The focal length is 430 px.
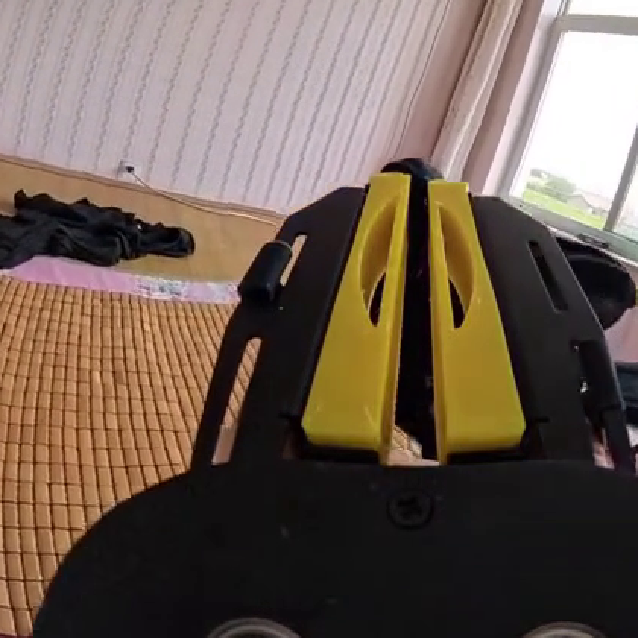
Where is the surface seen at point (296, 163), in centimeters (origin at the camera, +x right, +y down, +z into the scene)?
(-16.7, -98.6, 267.3)

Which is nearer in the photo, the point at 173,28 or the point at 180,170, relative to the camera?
the point at 173,28

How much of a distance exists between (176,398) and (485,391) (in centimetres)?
104.7

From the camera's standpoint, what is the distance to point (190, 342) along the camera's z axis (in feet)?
4.107

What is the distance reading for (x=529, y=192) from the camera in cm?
277.1

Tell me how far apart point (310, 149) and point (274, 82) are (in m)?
0.510

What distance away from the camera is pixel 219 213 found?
234.4 cm

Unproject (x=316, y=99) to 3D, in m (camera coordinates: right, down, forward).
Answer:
(-0.059, -1.360, 2.479)

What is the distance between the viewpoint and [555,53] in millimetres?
2415

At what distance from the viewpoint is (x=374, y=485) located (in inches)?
2.37

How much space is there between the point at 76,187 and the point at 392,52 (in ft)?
7.053

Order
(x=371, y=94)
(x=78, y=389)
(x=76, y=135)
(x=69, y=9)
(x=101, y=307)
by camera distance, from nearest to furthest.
(x=78, y=389)
(x=101, y=307)
(x=69, y=9)
(x=76, y=135)
(x=371, y=94)

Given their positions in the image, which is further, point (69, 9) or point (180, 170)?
point (180, 170)

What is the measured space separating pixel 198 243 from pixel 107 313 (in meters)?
0.760

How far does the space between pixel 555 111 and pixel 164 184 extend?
2.737 meters

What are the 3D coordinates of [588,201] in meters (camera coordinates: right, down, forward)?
(1.762, -0.690, 2.357)

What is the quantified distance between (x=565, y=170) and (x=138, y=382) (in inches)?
111.25

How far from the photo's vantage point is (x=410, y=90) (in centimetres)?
270.2

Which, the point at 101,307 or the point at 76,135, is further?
the point at 76,135

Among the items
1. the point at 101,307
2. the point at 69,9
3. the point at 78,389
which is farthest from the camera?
the point at 69,9

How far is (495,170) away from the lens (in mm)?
2796

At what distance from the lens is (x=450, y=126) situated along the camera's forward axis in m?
2.783

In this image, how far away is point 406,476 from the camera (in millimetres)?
60
